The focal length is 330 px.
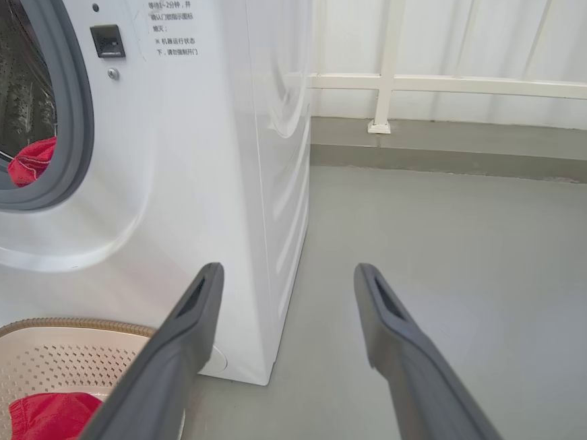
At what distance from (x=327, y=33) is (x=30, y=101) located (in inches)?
28.48

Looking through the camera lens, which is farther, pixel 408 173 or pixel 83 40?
pixel 408 173

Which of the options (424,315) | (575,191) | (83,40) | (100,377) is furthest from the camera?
(575,191)

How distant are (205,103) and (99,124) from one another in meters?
0.11

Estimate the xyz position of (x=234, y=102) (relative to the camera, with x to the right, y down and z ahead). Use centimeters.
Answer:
(-4.0, -8.0, 22.1)

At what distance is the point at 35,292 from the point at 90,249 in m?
0.14

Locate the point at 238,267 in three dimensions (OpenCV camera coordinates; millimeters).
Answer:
(-52, 45, 309)

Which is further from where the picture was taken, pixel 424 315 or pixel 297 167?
pixel 424 315

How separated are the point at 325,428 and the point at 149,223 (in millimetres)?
344

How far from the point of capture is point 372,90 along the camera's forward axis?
974 millimetres

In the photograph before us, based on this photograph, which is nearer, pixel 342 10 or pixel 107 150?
pixel 107 150

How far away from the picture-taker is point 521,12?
0.82 meters

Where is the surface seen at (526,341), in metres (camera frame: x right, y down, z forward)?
(0.357, 0.187, 0.517)

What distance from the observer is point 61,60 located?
232mm

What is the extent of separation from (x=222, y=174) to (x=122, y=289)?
0.21m

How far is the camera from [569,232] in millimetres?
713

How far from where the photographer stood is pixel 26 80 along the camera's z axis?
531 millimetres

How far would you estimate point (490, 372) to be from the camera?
48.1 cm

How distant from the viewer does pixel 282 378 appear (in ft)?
1.57

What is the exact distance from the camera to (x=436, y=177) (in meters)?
0.89

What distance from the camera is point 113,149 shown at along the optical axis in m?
0.28

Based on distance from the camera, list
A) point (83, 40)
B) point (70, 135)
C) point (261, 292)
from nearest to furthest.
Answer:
point (83, 40)
point (70, 135)
point (261, 292)

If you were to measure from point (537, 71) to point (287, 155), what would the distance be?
0.89 metres
